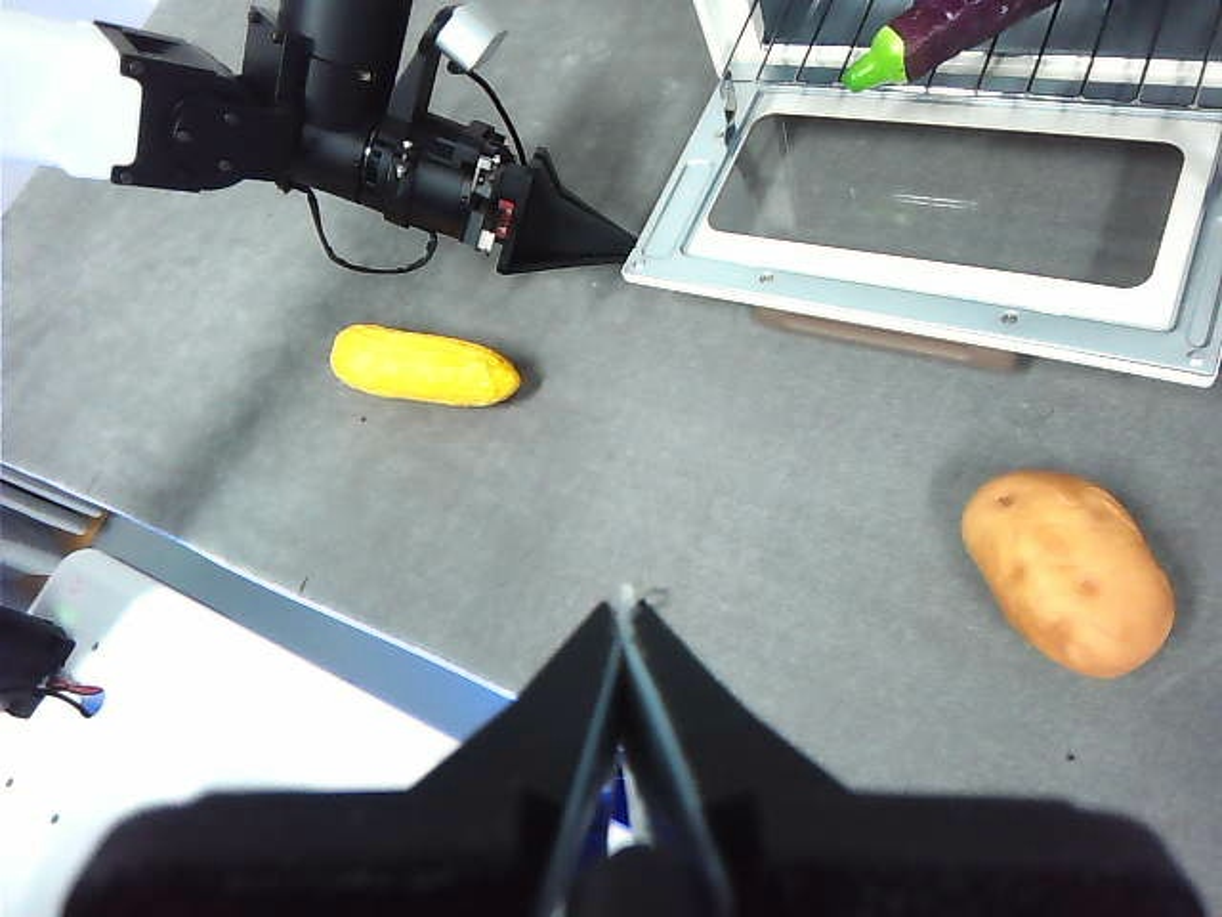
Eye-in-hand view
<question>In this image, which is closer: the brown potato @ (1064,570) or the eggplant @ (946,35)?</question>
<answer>The brown potato, by the look of it.</answer>
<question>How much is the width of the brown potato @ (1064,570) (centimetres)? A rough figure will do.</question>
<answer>6 cm wide.</answer>
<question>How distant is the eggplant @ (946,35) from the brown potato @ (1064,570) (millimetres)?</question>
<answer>It's about 257 mm.</answer>
